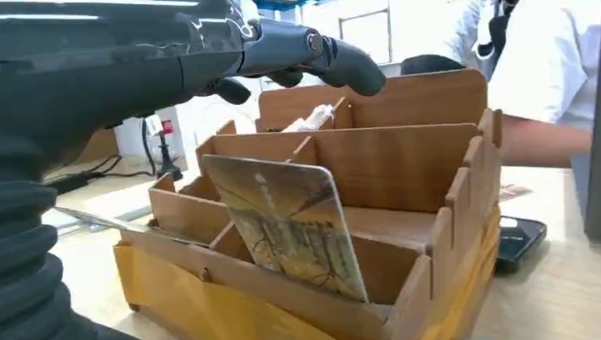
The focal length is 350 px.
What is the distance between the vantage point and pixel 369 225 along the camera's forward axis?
0.20 m

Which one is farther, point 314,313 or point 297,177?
point 314,313

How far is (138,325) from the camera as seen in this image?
0.742 ft

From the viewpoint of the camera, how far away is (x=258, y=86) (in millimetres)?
648

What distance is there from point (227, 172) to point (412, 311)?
0.08m

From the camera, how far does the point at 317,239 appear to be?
0.367ft

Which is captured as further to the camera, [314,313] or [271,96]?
[271,96]

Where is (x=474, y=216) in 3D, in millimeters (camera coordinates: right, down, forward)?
(84, 22, 168)

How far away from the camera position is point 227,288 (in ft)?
0.52

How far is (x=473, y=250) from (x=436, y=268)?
5.6 cm

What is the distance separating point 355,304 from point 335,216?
3.6 cm

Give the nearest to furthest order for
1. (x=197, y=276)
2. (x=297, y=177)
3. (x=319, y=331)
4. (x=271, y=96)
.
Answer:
(x=297, y=177)
(x=319, y=331)
(x=197, y=276)
(x=271, y=96)

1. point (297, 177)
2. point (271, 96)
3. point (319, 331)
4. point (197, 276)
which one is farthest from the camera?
point (271, 96)

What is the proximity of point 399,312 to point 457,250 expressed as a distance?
2.17 inches

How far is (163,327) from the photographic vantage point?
217mm

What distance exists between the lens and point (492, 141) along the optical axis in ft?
0.61

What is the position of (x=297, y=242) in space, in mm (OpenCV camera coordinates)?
(-1, 25, 119)

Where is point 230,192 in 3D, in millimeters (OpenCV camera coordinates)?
(-26, 8, 126)

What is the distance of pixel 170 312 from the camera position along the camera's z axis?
0.671ft

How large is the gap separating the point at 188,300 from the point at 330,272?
106 mm

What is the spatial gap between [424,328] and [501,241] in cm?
16.5

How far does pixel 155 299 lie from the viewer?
21.3cm
